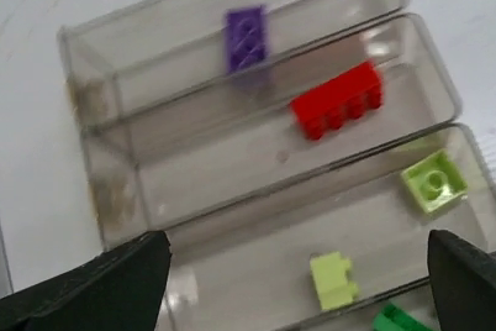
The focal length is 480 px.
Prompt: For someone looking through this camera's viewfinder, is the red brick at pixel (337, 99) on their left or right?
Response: right

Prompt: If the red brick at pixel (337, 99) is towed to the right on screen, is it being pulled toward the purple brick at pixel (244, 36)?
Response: no

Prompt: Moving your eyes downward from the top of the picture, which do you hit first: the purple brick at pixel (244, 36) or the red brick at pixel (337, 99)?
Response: the purple brick

